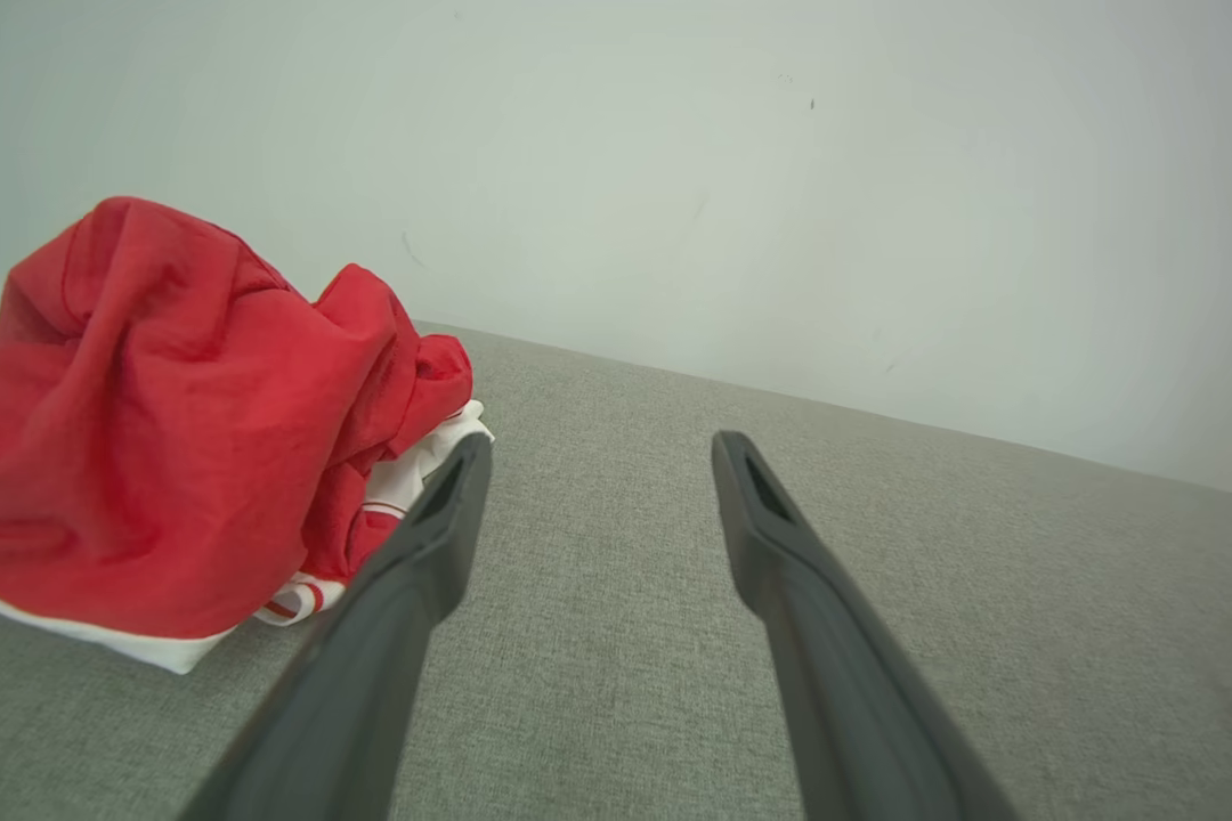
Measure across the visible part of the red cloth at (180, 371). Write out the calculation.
Physical size ≈ 13.9 cm
Endpoints: (118, 630), (215, 226)
Apparent size = √((215 − 118)² + (630 − 226)²) = 415 px
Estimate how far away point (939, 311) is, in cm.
59.2
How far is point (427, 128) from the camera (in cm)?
56.3
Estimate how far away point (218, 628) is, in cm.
15.9
